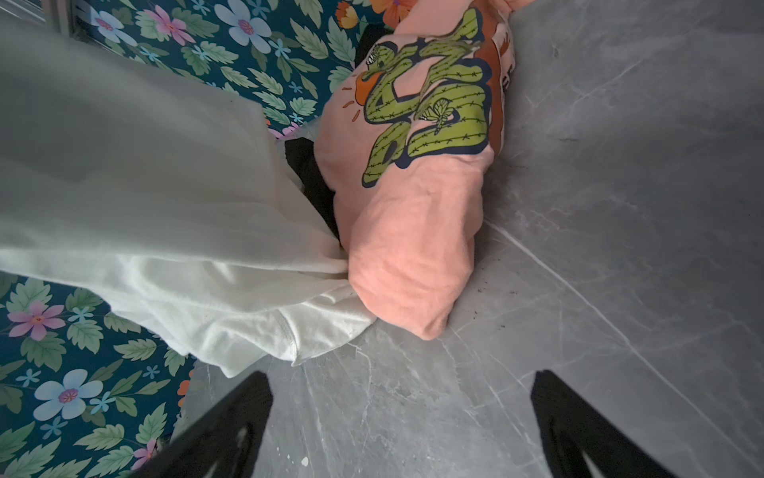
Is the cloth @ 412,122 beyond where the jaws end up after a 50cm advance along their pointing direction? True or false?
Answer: False.
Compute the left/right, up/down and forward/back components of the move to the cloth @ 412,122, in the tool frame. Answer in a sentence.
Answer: Measured from the fingertips in the gripper's frame, the cloth @ 412,122 lies 0.7in right, 2.3in up and 8.3in forward.
